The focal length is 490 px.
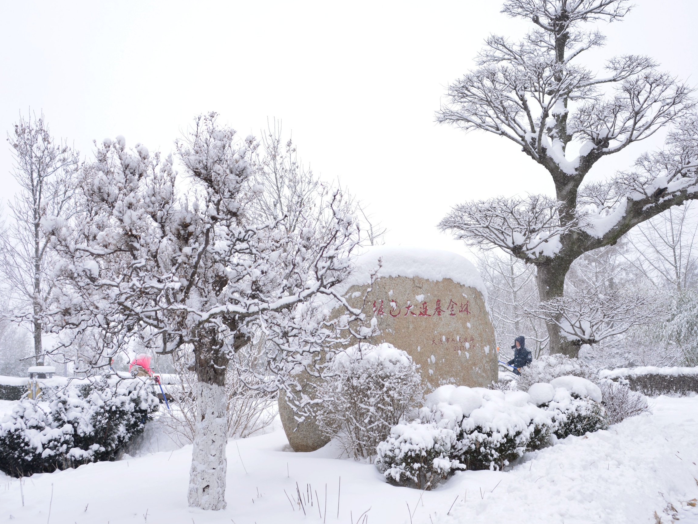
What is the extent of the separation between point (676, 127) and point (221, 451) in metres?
12.2

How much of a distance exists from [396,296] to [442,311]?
0.65 meters

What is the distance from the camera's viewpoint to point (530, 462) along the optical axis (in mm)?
5418

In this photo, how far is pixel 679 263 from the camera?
23.3 m

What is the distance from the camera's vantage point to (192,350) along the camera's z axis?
470 cm

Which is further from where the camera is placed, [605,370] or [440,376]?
[605,370]

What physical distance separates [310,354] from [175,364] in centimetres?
288

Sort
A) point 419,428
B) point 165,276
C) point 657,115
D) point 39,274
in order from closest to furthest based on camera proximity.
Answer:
1. point 165,276
2. point 419,428
3. point 657,115
4. point 39,274

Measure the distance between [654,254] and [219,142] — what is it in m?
27.7

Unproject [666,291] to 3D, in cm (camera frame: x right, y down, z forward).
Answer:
(1382, 128, 2043)

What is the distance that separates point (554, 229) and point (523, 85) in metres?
3.57

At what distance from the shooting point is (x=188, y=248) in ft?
11.9

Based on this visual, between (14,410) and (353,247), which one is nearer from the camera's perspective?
(353,247)

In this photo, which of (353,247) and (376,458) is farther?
(376,458)

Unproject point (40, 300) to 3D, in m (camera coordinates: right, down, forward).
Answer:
(-2.26, 0.28, 3.86)

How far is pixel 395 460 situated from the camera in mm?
4739

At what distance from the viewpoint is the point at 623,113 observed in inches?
438

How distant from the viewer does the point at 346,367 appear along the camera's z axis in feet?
16.9

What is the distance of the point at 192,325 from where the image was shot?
12.2 ft

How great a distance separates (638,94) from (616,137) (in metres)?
1.14

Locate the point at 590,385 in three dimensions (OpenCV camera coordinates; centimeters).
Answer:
(375, 192, 743)

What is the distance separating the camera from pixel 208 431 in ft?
13.4

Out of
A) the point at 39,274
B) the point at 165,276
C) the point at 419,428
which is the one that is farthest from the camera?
the point at 39,274
